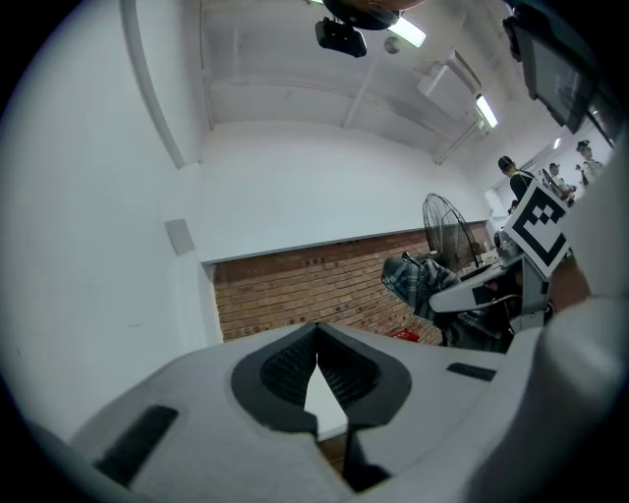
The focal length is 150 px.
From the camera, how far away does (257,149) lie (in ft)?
4.122

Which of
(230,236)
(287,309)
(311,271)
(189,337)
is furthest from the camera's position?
(311,271)

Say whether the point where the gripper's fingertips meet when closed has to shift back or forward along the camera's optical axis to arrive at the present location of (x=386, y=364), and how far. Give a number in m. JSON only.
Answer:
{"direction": "back", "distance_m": 0.056}

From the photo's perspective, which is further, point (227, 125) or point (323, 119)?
point (323, 119)

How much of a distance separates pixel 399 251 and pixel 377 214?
0.482 m

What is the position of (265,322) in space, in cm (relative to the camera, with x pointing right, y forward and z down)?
(-35.1, 98.4, 51.4)

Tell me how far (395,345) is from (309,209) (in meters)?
1.175

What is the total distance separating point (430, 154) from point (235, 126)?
11.906 ft

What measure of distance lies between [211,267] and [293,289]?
64.9 cm

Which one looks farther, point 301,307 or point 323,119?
point 323,119

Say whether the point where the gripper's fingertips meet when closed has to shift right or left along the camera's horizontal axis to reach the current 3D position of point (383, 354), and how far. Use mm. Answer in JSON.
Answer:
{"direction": "right", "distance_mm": 27}

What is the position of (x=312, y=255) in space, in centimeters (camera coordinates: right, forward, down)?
(-2.0, 122.7, 3.5)

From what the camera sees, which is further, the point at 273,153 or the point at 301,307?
the point at 273,153

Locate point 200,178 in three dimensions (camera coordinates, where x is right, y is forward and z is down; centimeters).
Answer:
(-97.6, 101.8, -63.4)

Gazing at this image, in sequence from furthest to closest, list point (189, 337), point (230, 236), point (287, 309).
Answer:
point (287, 309), point (230, 236), point (189, 337)

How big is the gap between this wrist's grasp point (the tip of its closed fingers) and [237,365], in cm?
7.1

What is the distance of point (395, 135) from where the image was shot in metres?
1.935

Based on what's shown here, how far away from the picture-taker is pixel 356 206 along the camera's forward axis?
130.0cm

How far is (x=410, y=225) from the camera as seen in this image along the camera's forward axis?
1425 millimetres

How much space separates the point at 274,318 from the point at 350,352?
1077mm

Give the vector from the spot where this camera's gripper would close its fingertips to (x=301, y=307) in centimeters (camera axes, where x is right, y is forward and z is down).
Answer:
(-10.8, 96.7, 37.3)

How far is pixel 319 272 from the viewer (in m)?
1.197

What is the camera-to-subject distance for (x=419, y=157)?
2090 millimetres

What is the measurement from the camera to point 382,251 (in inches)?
55.69

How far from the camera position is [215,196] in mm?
1016

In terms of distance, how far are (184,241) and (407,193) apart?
7.373 ft

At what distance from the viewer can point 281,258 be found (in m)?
1.160
